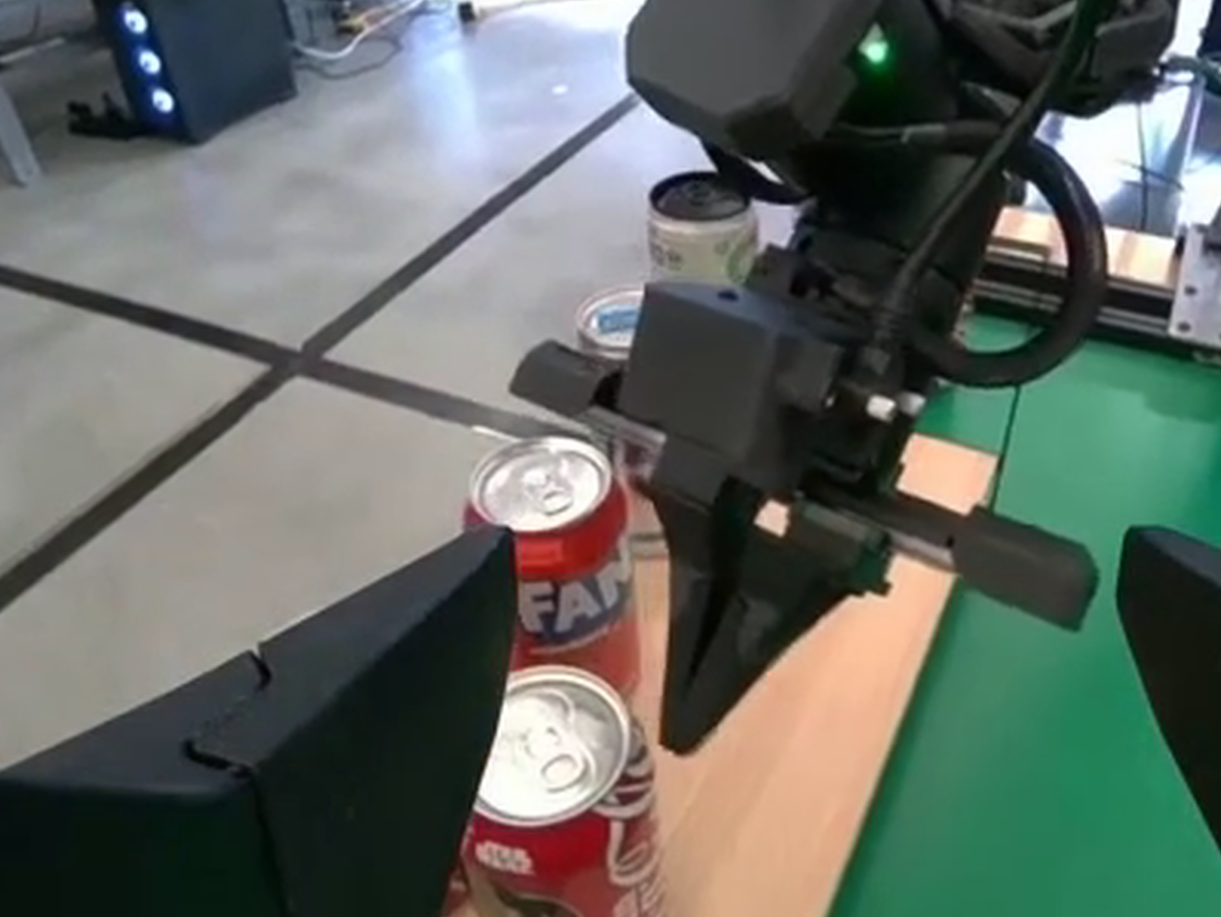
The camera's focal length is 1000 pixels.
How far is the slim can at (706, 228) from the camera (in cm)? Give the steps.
Real span ≈ 5.4 cm
Edges: (648, 228), (756, 228)
Span in pixels = 756 - 648 = 108 px
Depth = focal length · real span / span in pixels = 1000 · 5.4 / 108 = 50.0 cm
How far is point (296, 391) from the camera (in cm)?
200.5
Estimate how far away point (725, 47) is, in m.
0.240
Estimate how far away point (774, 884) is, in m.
0.389
